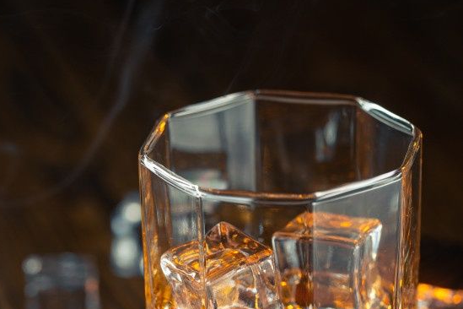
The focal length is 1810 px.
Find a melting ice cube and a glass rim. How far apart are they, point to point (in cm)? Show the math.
Melting ice cube: pixel (330, 265), depth ≈ 51.2 cm
Glass rim: pixel (280, 196), depth ≈ 48.9 cm
Difference in the image plane ≈ 2.5 cm
Depth difference = 51.2 - 48.9 = 2.3 cm
Straight-line distance = √(difference in the image plane² + depth difference²) = √(2.5² + 2.3²) = 3.4 cm
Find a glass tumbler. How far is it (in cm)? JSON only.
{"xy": [282, 290], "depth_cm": 53.0}
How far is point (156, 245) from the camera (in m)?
0.533
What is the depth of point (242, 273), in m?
0.513
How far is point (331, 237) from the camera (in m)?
0.504
